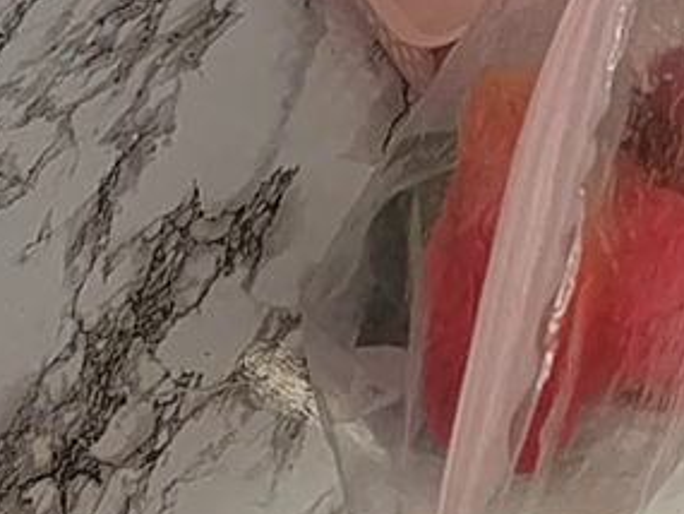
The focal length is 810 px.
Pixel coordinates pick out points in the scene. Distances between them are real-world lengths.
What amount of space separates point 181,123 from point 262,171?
0.208ft

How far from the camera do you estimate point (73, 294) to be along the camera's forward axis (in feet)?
1.40

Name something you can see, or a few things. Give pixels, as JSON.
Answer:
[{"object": "pinkish zipper", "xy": [586, 142]}]

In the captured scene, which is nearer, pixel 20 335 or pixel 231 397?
pixel 231 397

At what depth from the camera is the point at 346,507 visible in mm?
358

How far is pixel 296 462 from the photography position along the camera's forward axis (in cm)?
37.2

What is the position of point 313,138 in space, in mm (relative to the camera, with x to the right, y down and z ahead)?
(-16, -65, 441)

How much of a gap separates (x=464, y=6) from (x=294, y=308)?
0.674ft

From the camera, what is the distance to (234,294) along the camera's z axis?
1.350 feet

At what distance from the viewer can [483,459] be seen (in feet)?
0.31

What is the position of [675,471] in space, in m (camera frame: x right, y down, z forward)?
(0.148, 0.098, 0.334)

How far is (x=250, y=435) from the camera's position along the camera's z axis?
380mm

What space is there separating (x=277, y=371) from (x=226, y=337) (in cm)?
3.2

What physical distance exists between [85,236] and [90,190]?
0.095ft

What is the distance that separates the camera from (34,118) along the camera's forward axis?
19.01 inches

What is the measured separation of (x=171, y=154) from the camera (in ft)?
1.48

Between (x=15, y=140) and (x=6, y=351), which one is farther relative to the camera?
(x=15, y=140)

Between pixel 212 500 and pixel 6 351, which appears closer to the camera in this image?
pixel 212 500
